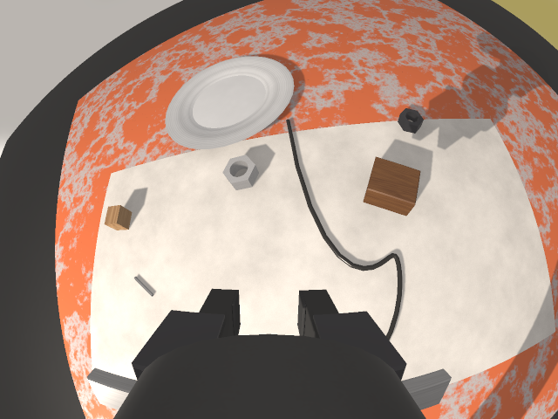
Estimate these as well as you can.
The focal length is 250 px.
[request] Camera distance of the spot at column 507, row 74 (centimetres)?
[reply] Somewhere near 33.4 cm.
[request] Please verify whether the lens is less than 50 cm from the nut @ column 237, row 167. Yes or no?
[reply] yes
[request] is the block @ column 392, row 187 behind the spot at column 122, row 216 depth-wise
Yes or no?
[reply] no
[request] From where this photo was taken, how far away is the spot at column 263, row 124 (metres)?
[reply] It's 0.342 m away.
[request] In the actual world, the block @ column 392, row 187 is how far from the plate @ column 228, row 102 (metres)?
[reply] Approximately 0.297 m.
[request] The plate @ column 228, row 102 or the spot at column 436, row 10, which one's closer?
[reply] I'd say the plate @ column 228, row 102.
